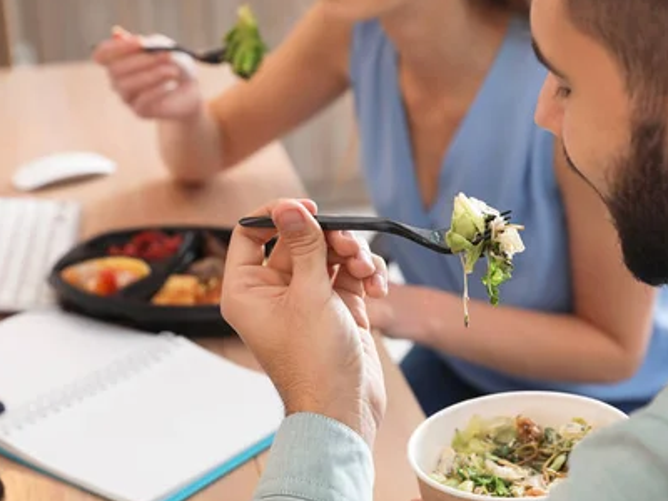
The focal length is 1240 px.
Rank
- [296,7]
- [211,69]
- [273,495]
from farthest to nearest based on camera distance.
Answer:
[296,7] > [211,69] > [273,495]

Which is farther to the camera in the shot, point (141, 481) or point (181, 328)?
point (181, 328)

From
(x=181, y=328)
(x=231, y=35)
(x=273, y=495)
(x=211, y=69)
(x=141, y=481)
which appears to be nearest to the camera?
(x=273, y=495)

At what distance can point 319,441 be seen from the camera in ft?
2.83

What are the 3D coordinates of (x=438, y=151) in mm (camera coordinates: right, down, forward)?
(135, -129, 1602)

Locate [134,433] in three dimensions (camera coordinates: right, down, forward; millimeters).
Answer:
(-182, 167, 1124)

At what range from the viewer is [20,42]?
3.21 meters

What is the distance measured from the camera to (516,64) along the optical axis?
1.50 metres

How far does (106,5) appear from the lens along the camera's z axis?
319 cm

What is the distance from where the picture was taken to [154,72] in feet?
5.51

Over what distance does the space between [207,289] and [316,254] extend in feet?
1.57

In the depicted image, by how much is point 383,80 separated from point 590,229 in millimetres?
419

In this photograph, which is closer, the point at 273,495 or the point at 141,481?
the point at 273,495

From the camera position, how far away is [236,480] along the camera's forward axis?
107 centimetres

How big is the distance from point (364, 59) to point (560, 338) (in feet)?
1.70

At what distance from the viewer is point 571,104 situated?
32.7 inches

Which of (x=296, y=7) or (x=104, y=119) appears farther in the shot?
(x=296, y=7)

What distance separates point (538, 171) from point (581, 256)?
0.11 metres

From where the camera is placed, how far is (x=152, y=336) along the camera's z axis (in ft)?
4.27

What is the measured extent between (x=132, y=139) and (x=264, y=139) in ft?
0.75

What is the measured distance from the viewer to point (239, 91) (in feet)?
6.09

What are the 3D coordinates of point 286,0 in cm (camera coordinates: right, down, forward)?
(-13, -66, 326)

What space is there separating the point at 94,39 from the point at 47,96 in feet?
3.88
